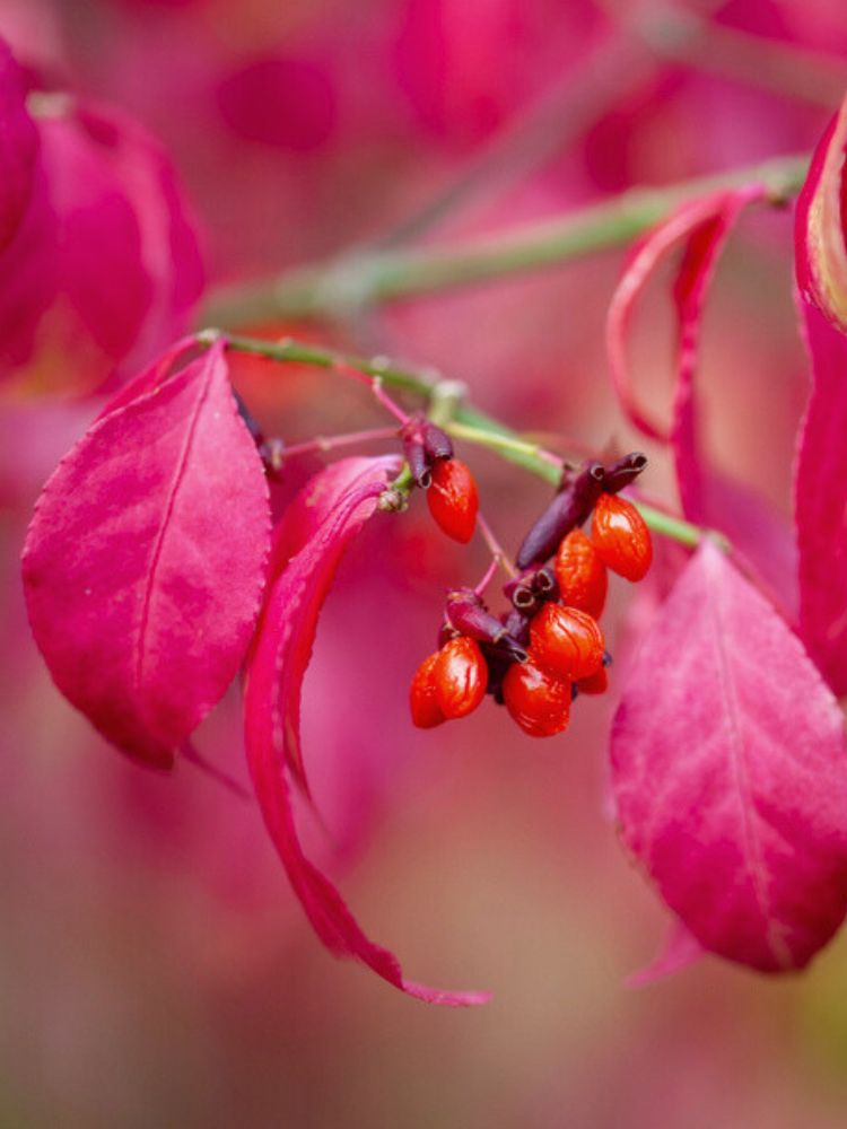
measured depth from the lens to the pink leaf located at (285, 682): 15.2 cm
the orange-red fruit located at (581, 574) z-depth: 15.9 cm
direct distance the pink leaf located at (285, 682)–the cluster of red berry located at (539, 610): 2.2 cm
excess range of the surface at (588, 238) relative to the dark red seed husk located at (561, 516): 7.5 cm
